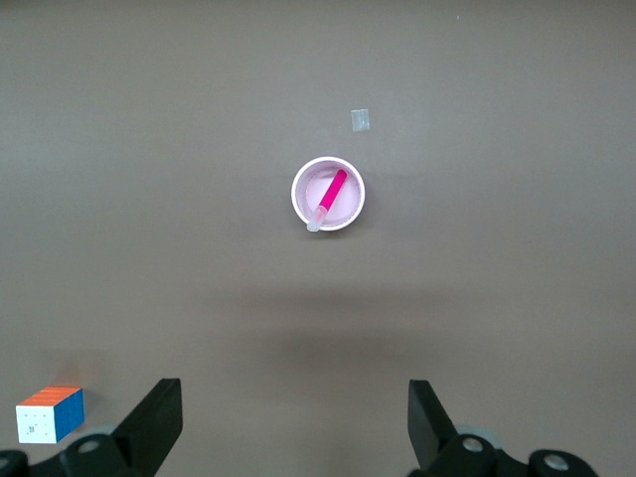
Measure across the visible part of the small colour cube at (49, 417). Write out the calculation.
Real size ≈ 8.8 cm
Edge pixels: (49, 387), (49, 442)
Size in pixels = 442 - 387 = 55 px
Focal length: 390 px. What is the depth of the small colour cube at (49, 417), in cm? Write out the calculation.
Depth = focal length * real size / size in pixels = 390 * 8.8 / 55 = 62.4 cm
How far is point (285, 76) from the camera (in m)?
0.553
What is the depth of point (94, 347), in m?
0.625
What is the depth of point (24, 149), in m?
0.596
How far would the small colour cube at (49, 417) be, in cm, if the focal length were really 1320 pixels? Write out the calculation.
Depth = focal length * real size / size in pixels = 1320 * 8.8 / 55 = 211.2 cm
